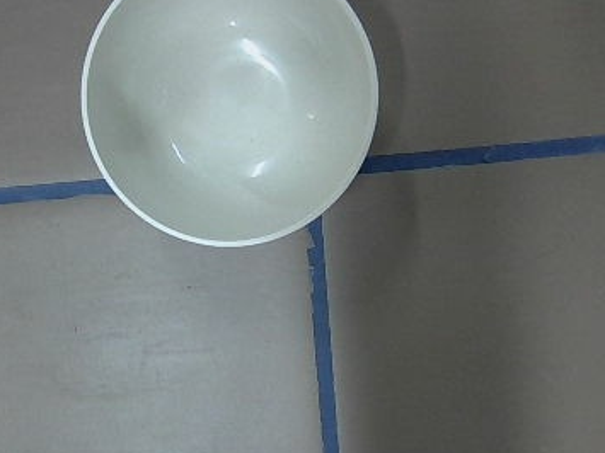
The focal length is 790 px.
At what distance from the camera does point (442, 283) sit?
47.4 centimetres

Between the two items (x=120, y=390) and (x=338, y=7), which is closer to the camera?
(x=338, y=7)

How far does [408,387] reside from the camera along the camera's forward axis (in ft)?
1.575

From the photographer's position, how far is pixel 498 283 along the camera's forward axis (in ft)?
1.555

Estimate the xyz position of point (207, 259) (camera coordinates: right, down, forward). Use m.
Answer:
(-0.058, 0.020, 0.475)

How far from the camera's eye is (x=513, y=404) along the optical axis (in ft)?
1.577

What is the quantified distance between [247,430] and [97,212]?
0.162 m

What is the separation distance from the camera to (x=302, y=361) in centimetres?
47.9

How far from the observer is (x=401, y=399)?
0.481m

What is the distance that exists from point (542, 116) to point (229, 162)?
0.181 metres

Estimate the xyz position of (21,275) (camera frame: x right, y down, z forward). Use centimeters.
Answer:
(-17.3, 3.0, 47.5)

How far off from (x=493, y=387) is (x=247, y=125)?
21.4cm

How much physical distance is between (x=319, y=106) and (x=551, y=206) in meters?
0.147

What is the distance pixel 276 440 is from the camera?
1.586 feet

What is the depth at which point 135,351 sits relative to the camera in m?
0.479

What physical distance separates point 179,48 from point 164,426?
0.229m

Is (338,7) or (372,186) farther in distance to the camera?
(372,186)

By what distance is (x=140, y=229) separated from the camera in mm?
473

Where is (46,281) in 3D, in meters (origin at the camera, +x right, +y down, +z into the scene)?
(-0.157, 0.034, 0.475)

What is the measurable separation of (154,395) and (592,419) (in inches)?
10.37

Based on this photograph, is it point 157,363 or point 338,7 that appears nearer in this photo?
point 338,7
